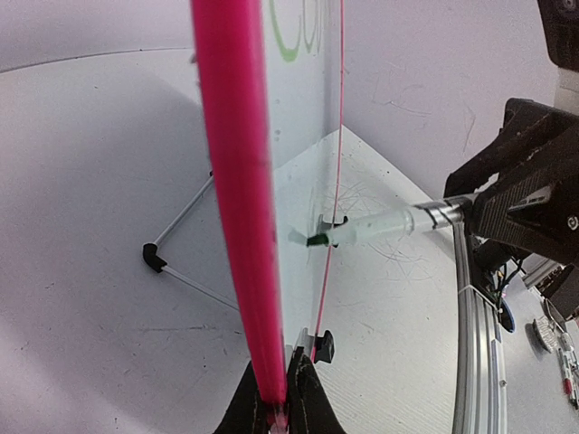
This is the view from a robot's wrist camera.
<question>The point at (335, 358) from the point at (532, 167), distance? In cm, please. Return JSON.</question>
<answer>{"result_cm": 22.7}</answer>
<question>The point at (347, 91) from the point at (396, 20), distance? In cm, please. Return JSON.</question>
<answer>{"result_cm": 21.0}</answer>
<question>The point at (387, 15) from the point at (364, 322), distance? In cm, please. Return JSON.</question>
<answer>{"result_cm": 62.6}</answer>
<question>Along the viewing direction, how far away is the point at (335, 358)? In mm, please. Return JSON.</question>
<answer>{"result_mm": 255}</answer>
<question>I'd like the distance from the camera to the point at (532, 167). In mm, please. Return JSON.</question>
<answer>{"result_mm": 93}</answer>
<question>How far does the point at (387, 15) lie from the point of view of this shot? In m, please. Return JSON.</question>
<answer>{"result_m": 0.562}</answer>
